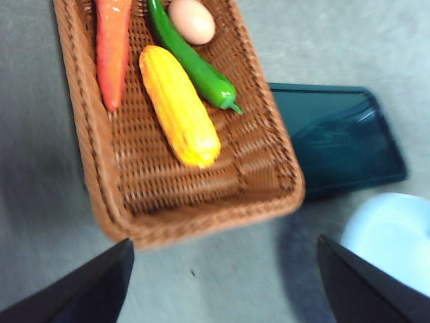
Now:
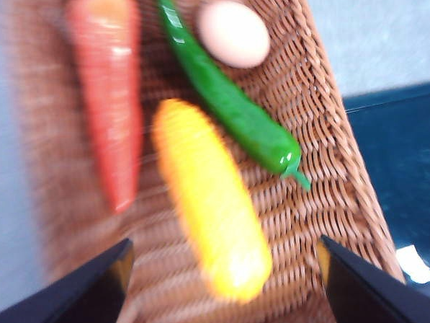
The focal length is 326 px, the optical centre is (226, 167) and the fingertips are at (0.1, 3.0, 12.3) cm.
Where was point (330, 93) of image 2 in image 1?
[253, 58]
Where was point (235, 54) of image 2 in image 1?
[194, 32]
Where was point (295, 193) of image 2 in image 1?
[230, 126]
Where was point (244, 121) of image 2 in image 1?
[199, 70]
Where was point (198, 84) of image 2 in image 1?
[170, 45]
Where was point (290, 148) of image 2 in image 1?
[229, 88]
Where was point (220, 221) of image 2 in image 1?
[189, 111]
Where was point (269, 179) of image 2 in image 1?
[214, 117]
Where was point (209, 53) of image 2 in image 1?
[177, 30]
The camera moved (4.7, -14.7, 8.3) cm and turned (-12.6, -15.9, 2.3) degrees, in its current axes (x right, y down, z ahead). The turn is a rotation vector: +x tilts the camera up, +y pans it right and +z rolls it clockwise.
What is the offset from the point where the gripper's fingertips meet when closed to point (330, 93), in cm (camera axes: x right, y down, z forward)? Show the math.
Match in image 1: (253, 58)
Lens distortion: small
Without the rotation = (253, 58) rotated by (12.6, 15.9, -2.3) degrees = (351, -44)
Parallax in y = -44 - 93 = -137 px
Pixels from centre = -44 - 167 = -211 px
Depth = (focal length * move down - pixels from centre * move ahead) / parallax = (326 * (-14.7) - (-211) * 8.3) / (-137) = (-4792.2 - (-1751.3)) / (-137) = -3040.9 / (-137) = 22.2 cm
Right of the camera = (x - centre x) * depth / focal length = (330 - 226) * 22.2 / 326 = 7.1 cm
Down from the camera = (y - centre y) * depth / focal length = (93 - 167) * 22.2 / 326 = -5.0 cm
Offset = (right, down, depth) - fingertips = (7.1, -5.0, 22.2) - (0.1, 3.0, 12.3) = (7.0, -8.0, 9.9) cm
If I closed now, would that point be between the fingertips? no
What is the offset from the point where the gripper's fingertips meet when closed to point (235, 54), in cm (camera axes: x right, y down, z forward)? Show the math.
Match in image 1: (194, 32)
Lens distortion: small
Without the rotation = (194, 32) rotated by (12.6, 15.9, -2.3) degrees = (280, -65)
Parallax in y = -65 - 54 = -119 px
Pixels from centre = -65 - 167 = -232 px
Depth = (focal length * move down - pixels from centre * move ahead) / parallax = (326 * (-14.7) - (-232) * 8.3) / (-119) = (-4792.2 - (-1925.6)) / (-119) = -2866.6 / (-119) = 24.1 cm
Right of the camera = (x - centre x) * depth / focal length = (235 - 226) * 24.1 / 326 = 0.7 cm
Down from the camera = (y - centre y) * depth / focal length = (54 - 167) * 24.1 / 326 = -8.4 cm
Offset = (right, down, depth) - fingertips = (0.7, -8.4, 24.1) - (0.1, 3.0, 12.3) = (0.6, -11.4, 11.8) cm
If I closed now, would that point be between the fingertips? no
